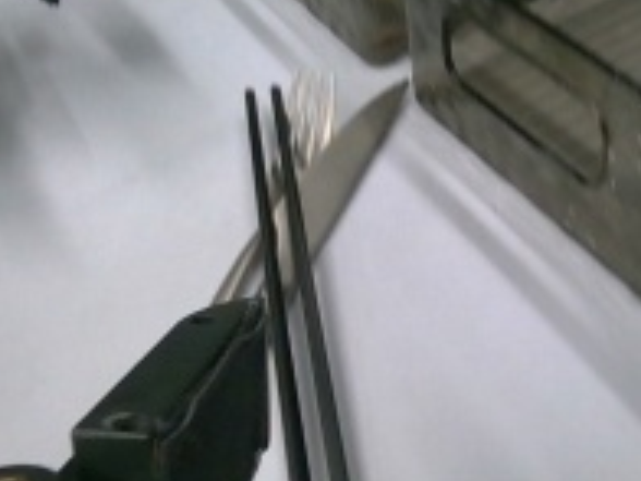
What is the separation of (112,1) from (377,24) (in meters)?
0.18

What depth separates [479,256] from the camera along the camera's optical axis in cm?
25.1

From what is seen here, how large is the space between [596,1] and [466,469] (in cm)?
24.8

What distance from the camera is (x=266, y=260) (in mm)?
257

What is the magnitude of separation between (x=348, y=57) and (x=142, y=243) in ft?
0.44

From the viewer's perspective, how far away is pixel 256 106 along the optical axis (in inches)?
12.45

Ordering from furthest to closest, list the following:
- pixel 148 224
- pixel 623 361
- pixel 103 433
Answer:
pixel 148 224
pixel 623 361
pixel 103 433

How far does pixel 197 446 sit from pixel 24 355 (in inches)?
8.36

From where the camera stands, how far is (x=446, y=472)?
7.87 inches

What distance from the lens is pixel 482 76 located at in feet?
0.85

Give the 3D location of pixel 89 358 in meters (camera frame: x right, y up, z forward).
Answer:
(-0.078, -0.041, 0.257)

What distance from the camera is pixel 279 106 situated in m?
0.31

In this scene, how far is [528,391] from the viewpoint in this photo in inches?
8.31

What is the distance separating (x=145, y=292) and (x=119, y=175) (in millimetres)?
71

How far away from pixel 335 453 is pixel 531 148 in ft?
0.40

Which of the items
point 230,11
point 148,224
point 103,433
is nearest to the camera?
point 103,433

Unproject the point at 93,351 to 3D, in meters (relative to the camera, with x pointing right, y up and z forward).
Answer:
(-0.078, -0.039, 0.259)

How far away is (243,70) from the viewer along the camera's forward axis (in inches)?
14.04

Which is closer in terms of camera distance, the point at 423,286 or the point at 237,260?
the point at 423,286

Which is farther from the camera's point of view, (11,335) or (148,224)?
(148,224)

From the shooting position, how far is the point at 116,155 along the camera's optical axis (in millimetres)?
331

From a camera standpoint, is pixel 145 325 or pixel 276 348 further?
pixel 145 325

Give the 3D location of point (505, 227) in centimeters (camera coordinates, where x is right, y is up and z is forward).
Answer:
(6.9, 0.5, 25.7)
